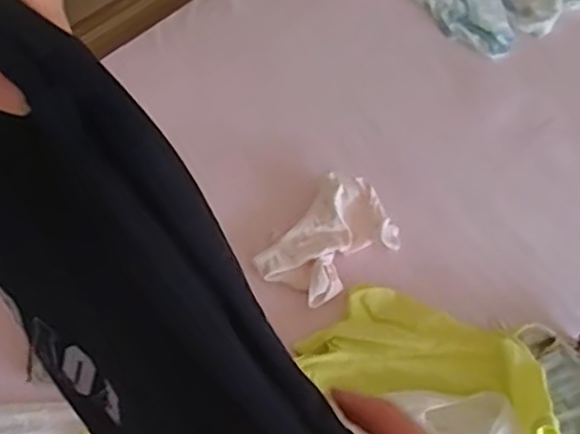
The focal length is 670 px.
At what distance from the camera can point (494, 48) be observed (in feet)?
4.101

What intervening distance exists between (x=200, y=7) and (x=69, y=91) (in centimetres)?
121.4

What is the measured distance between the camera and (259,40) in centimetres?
126.6

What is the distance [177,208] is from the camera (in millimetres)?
177

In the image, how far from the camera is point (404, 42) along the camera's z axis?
1267mm

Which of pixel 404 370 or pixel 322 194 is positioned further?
pixel 322 194

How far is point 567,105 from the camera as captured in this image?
3.923 ft

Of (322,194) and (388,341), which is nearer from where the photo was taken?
(388,341)

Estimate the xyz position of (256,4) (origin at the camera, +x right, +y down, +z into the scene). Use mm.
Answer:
(-68, -402, 1300)

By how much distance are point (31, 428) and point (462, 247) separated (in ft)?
2.294

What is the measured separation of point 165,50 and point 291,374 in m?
1.137

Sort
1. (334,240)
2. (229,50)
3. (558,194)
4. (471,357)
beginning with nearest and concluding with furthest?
1. (471,357)
2. (334,240)
3. (558,194)
4. (229,50)

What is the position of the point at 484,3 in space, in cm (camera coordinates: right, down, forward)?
(34.0, -38.0, 128.7)

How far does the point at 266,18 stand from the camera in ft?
4.214

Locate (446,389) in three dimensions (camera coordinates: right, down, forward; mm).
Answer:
(197, 222, 882)

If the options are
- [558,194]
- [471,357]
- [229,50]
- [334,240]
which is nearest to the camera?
[471,357]

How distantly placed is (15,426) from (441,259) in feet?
2.231

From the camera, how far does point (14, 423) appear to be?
867mm

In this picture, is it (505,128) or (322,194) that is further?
(505,128)

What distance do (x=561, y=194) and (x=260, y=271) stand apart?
0.502 m

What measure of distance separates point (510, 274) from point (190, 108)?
60.1 cm

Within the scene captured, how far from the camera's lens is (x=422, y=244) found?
108.8 centimetres

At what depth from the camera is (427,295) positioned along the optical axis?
41.18 inches
